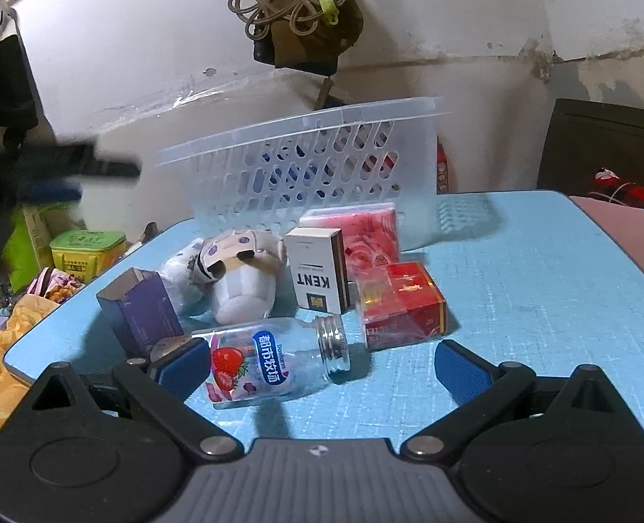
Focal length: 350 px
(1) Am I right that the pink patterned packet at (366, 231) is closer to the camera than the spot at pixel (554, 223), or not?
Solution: Yes.
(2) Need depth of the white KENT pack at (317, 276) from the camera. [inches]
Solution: Close to 9.2 inches.
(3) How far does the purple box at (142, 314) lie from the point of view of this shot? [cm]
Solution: About 21.3 centimeters from the camera.
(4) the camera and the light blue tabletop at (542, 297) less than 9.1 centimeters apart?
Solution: No.
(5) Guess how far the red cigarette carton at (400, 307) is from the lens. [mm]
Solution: I'd say 193 millimeters.
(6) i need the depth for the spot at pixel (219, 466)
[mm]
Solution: It's about 51 millimeters away.
